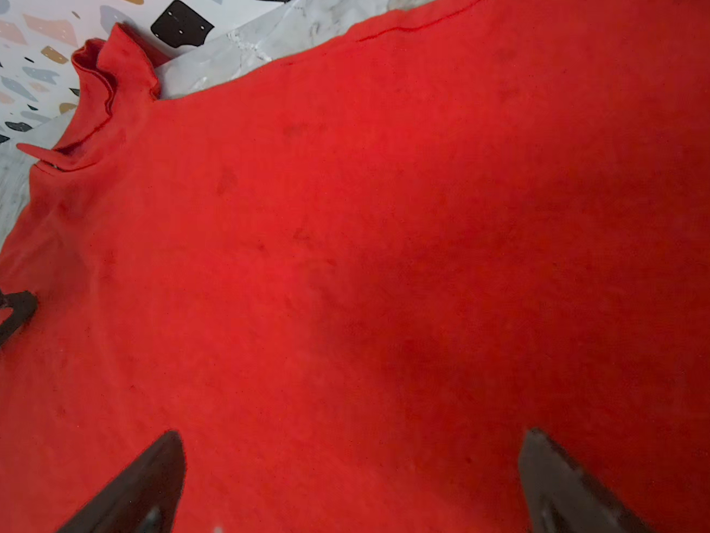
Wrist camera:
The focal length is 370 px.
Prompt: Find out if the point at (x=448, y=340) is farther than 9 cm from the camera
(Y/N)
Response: Y.

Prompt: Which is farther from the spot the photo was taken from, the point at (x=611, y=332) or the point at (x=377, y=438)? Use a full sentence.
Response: When the point at (x=611, y=332) and the point at (x=377, y=438) are compared by camera distance, the farther is the point at (x=377, y=438).

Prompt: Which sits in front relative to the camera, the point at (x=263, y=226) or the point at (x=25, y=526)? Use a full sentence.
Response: Of the point at (x=263, y=226) and the point at (x=25, y=526), the lower depth value goes to the point at (x=263, y=226).

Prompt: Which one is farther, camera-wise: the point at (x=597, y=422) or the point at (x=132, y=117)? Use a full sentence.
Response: Between the point at (x=597, y=422) and the point at (x=132, y=117), the object deeper in the scene is the point at (x=132, y=117).

